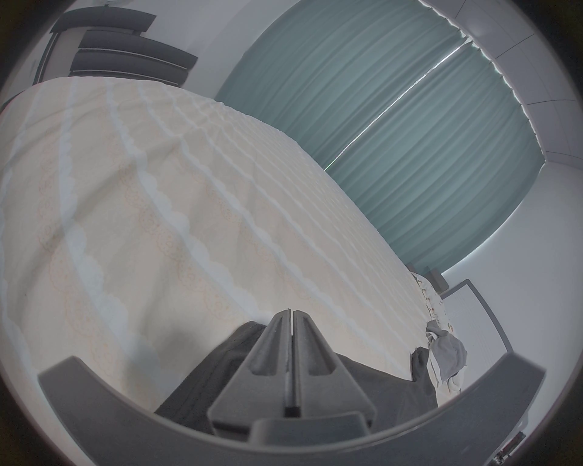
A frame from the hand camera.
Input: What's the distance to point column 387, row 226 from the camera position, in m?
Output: Around 1.417 meters.
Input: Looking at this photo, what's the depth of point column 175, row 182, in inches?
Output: 5.4 inches or so.
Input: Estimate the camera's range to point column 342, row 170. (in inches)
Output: The camera is 54.3 inches from point column 342, row 170.
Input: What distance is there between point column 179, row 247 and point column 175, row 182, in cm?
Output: ~7.9 centimeters
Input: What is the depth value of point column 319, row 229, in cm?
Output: Roughly 31.2 centimeters from the viewpoint.
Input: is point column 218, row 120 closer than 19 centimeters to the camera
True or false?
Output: false
